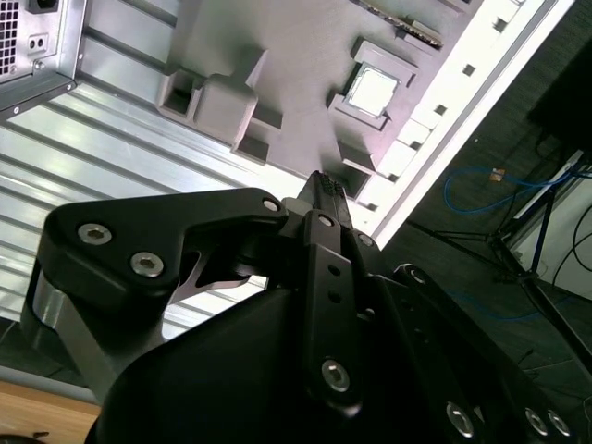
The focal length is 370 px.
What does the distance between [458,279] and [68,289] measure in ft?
5.511

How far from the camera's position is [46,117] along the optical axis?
350 mm

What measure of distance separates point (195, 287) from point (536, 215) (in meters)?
1.422

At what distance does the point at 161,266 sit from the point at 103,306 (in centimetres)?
1.3

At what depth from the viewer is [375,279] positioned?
0.102 m

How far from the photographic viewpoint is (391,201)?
397mm

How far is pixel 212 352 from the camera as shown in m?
0.065

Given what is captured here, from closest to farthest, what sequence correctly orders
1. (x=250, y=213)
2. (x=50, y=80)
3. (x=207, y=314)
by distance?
1. (x=250, y=213)
2. (x=50, y=80)
3. (x=207, y=314)

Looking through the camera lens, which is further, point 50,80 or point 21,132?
point 21,132

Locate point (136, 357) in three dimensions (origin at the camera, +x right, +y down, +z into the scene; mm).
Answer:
(-30, 26, 68)

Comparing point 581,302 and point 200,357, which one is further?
point 581,302

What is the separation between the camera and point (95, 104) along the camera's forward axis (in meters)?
0.343

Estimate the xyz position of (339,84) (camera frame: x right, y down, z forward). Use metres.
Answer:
(0.040, -0.120, 0.325)

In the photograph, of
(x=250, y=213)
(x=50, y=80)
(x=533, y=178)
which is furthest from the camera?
(x=533, y=178)

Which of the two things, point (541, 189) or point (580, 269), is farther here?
point (580, 269)

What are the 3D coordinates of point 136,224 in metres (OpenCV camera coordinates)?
(-0.036, 0.001, 0.082)

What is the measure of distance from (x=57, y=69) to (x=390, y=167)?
1.052ft

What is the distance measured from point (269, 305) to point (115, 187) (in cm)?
36.4

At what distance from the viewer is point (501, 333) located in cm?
174.3

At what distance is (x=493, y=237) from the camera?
4.248 ft

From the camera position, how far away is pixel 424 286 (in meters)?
0.116

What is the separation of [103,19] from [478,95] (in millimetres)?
336

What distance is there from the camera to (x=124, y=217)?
0.082 meters
